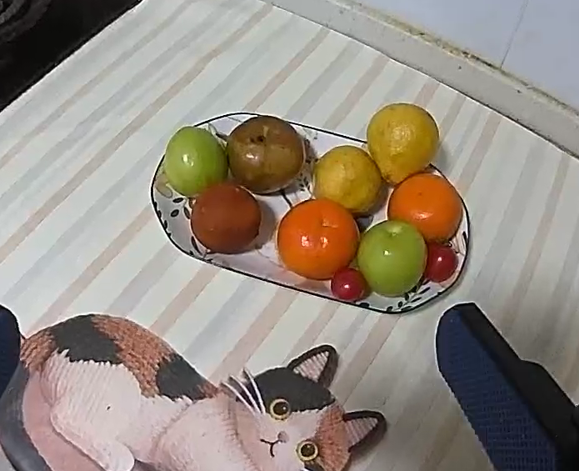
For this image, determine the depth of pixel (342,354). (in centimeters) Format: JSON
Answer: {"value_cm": 39.8}
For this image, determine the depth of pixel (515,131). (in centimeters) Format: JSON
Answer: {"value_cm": 51.7}
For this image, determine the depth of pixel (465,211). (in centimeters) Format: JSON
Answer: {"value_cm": 45.2}
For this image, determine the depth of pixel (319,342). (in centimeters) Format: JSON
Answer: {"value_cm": 40.1}
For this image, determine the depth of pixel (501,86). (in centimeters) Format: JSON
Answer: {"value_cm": 50.1}
